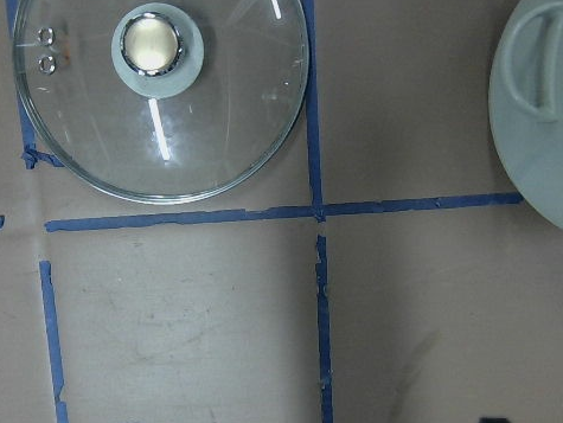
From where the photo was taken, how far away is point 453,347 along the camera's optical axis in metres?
0.49

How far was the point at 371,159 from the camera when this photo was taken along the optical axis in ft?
1.54

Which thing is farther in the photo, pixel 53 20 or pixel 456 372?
pixel 456 372

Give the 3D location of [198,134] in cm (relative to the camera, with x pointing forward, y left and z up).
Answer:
(46.0, 6.9, 6.4)

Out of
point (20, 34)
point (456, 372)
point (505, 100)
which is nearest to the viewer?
point (505, 100)

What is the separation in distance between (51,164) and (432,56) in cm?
32.9

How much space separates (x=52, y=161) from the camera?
456 mm

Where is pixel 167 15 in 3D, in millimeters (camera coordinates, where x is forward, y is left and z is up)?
(418, 86, 148)

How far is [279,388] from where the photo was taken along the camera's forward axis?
0.49 meters

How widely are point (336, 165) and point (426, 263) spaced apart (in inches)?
4.63

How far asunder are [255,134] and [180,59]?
3.60 inches

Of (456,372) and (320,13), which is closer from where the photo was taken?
(320,13)

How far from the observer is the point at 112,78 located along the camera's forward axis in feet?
1.48

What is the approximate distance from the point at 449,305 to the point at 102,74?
357 millimetres

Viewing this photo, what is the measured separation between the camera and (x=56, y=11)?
443mm

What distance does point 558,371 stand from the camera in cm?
50.0

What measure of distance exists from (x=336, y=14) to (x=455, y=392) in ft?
1.14

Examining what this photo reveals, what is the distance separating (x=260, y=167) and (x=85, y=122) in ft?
0.49

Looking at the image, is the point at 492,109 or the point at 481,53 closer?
the point at 492,109

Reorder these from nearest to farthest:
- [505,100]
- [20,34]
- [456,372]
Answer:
[505,100] < [20,34] < [456,372]

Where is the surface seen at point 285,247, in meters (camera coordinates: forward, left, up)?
(0.474, -0.003, -0.031)

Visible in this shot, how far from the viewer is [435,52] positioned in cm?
46.4

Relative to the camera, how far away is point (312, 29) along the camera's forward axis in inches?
18.00
